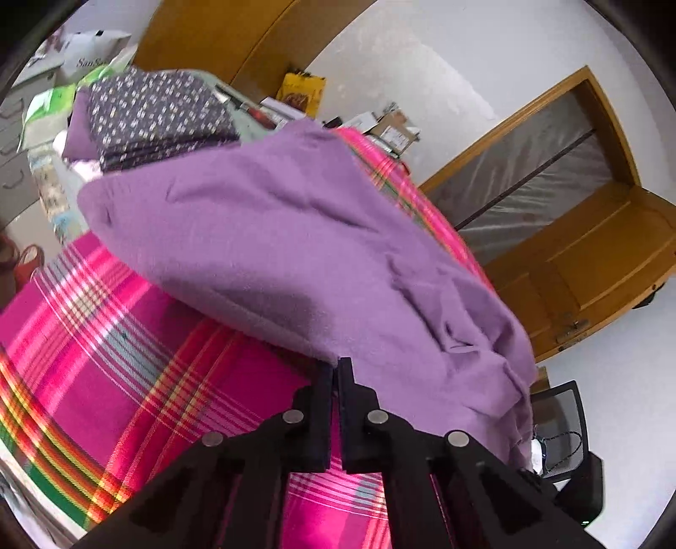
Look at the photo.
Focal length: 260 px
<question>is the spot at pixel (435, 205) further away than 69 cm from cam</question>
<answer>Yes.</answer>
<question>depth of the spot at pixel (465, 156)
Use centimeters.</question>
<answer>110.9 cm.</answer>
<question>how far behind the spot at pixel (395, 130), depth-wise, is the spot at pixel (488, 256)? Use centimeters.</question>
<answer>64.3 cm.</answer>
<question>What's the straight distance from the spot at pixel (435, 205) over to the spot at pixel (395, 130)? Use centimeters.</question>
<answer>69.8 cm.</answer>
<question>Does the spot at pixel (252, 283) or the spot at pixel (291, 217) sit farther from the camera?</question>
<answer>The spot at pixel (291, 217).</answer>
